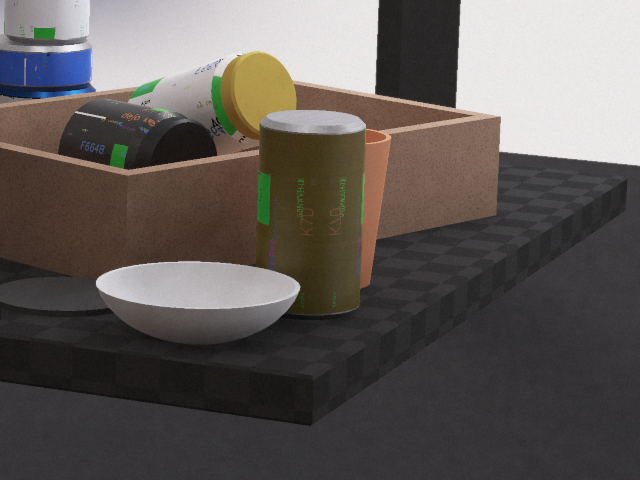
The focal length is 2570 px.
Input: At what distance from the camera does the bowl at 197,293 appear? A rough figure will do. Spell it out.
Output: one hundred fifty-nine centimetres
Input: Tell me how far into the scene the coaster at 53,297 sits, measured from the camera. A rough figure will do. Spell it out.
Output: one hundred sixty-one centimetres
Input: Which sits further from the lens, the surface at 21,397 or the can at 312,208?
Output: the surface at 21,397
